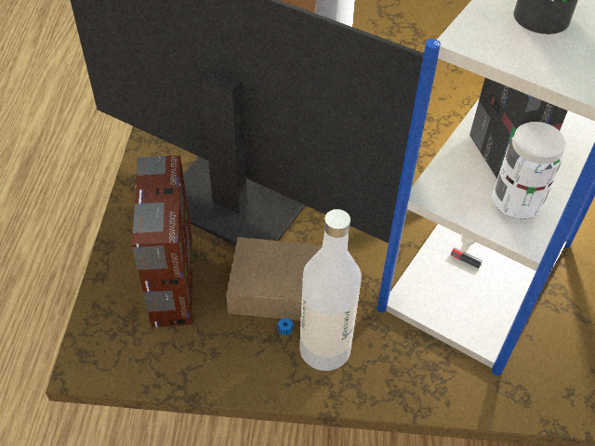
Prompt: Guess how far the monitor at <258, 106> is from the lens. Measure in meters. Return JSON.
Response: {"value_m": 1.097}

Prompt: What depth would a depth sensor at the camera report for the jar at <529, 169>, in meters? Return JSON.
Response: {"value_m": 0.880}

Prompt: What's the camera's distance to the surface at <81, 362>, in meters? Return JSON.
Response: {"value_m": 1.100}

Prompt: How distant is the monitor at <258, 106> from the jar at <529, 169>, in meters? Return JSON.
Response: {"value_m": 0.407}

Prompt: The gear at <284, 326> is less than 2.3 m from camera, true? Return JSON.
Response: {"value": true}

